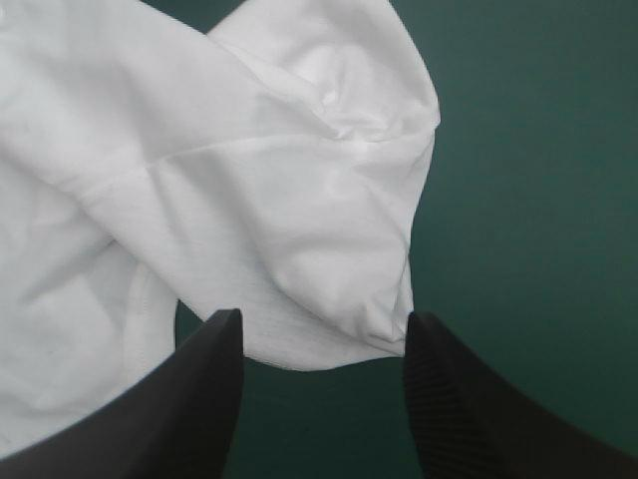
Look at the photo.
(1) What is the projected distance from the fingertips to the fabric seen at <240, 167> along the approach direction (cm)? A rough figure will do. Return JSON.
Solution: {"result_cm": 12}
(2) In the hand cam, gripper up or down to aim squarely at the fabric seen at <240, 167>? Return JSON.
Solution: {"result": "up"}
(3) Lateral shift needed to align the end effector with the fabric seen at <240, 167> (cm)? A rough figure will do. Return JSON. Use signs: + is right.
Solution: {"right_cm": -4}
